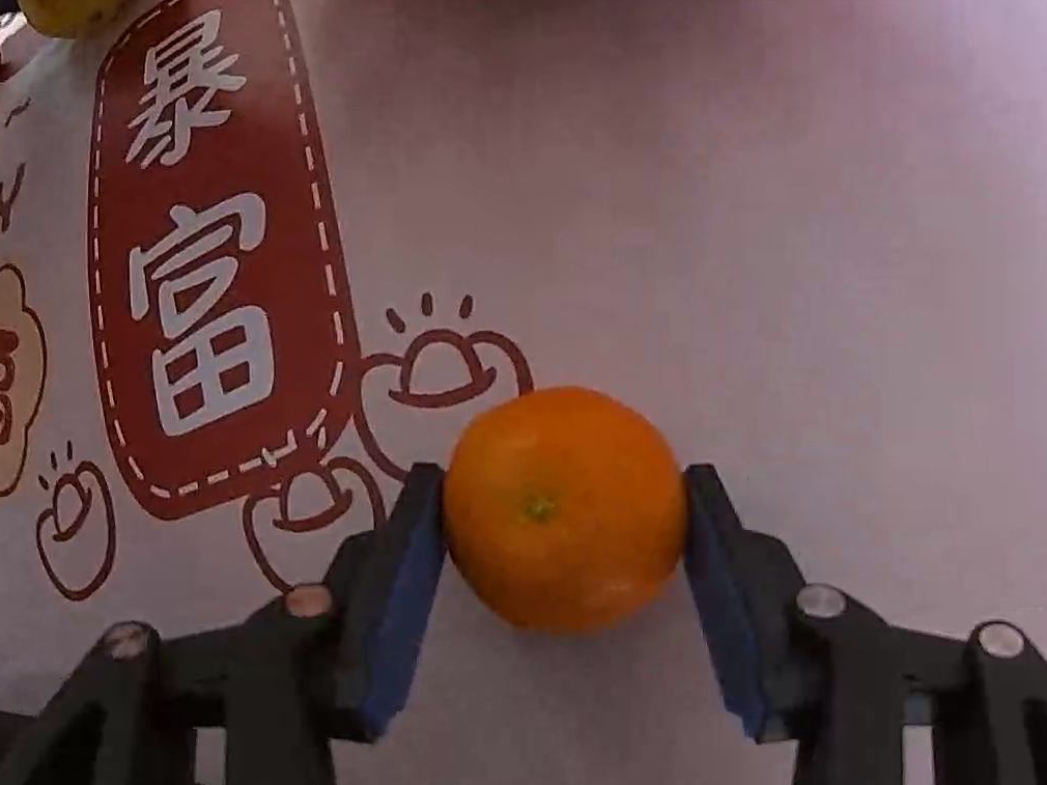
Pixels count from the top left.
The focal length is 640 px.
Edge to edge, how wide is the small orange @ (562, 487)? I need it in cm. roughly 4.2 cm
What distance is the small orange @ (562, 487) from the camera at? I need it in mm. roughly 100 mm
